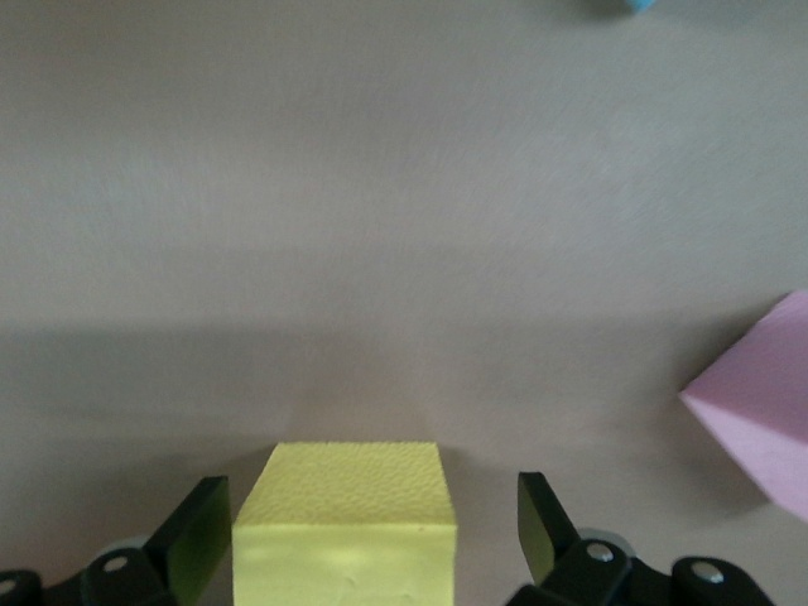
1. Of the two upright gridlines in a rule-of-thirds overlay, which one, right or left, is closer to the pink block at 748,398?
right
2. Reading the photo left to right like a line of English text, do you come to the pink block at 748,398 before or after the photo's centre?
after
